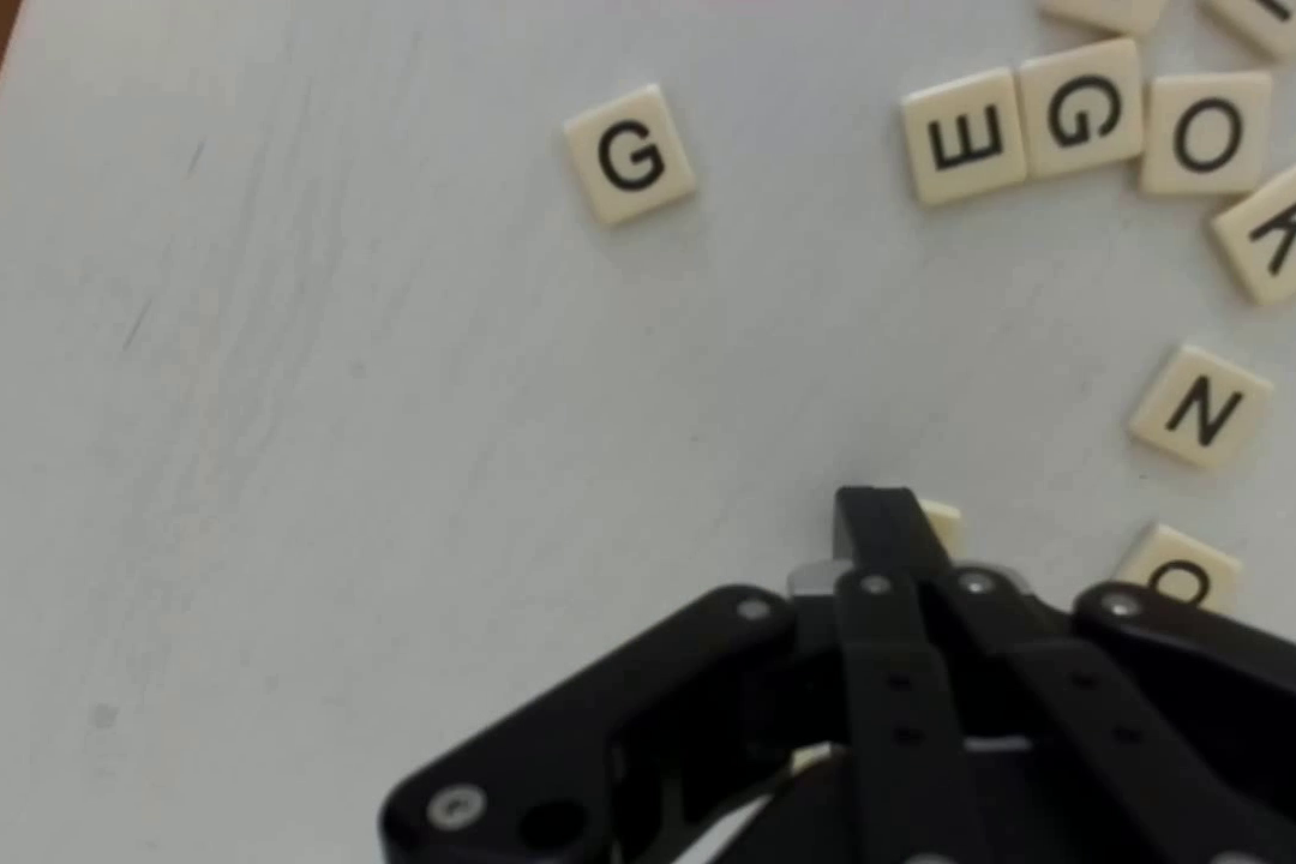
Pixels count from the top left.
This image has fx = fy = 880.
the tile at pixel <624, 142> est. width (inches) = 0.7
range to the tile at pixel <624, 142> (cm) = 15.3
